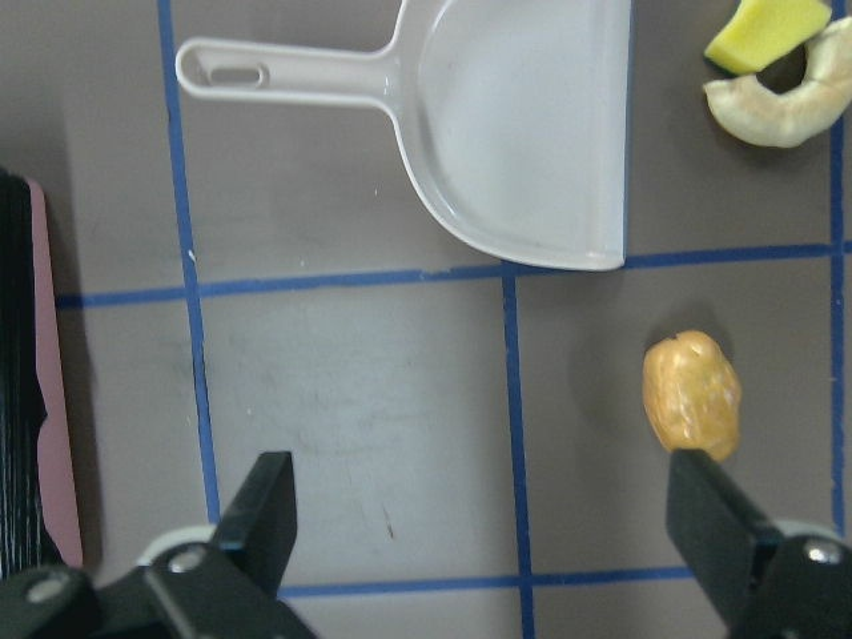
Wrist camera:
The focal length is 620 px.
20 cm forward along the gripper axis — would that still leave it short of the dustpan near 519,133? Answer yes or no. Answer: yes
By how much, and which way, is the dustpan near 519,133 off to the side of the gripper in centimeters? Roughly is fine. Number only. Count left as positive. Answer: -4
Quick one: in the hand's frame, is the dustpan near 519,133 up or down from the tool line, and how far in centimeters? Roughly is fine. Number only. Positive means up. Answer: 11
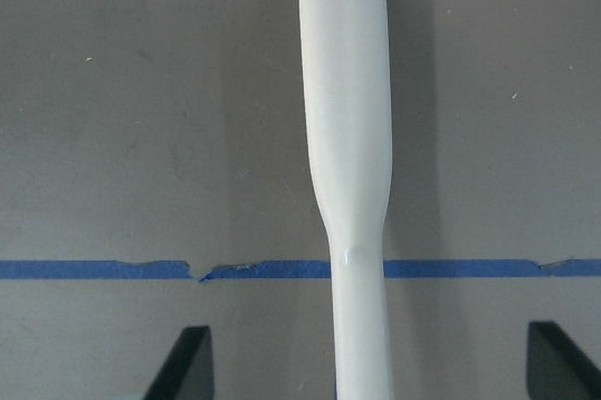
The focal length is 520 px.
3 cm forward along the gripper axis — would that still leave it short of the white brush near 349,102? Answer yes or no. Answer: yes
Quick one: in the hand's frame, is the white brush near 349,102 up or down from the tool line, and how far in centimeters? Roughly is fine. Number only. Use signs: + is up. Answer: 7
